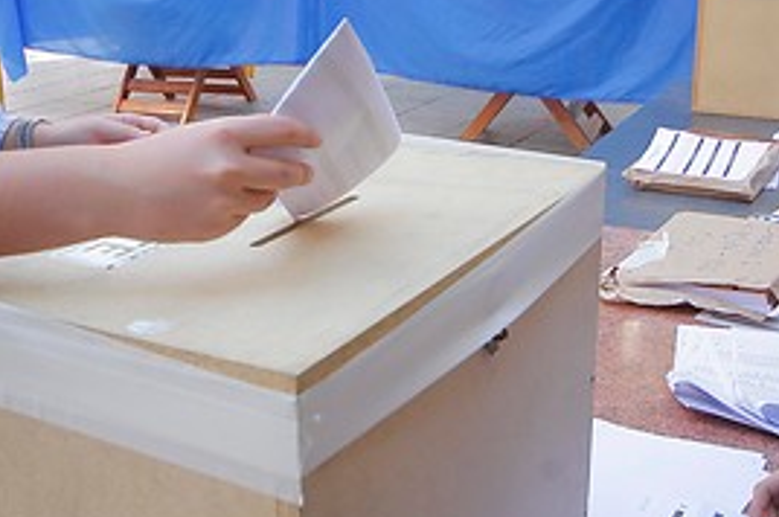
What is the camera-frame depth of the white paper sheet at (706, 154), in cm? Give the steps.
Opposite edges: (639, 157), (769, 153)
Actual size across the line of sight: about 28.5 cm
Size in the image = sqrt((769 - 639)^2 + (157 - 153)^2) = 130 px
Focal length: about 1160 px
Distance from the camera = focal length * actual size / size in the image = 1160 * 28.5 / 130 = 254.3 cm
